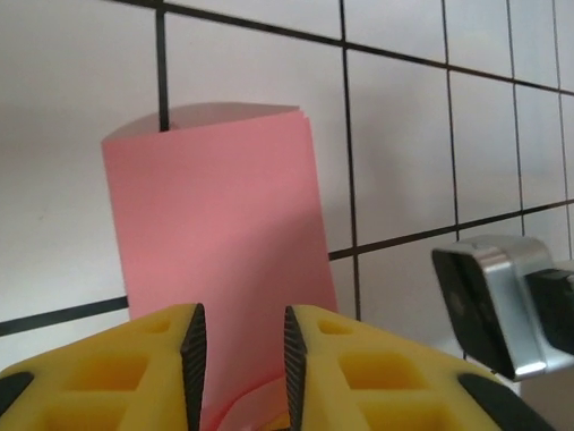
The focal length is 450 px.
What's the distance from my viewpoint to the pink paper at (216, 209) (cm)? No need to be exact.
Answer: 17 centimeters.
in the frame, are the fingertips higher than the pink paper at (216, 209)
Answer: No.
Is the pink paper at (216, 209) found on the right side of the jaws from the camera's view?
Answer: No.
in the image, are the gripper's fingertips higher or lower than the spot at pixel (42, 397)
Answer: Higher.
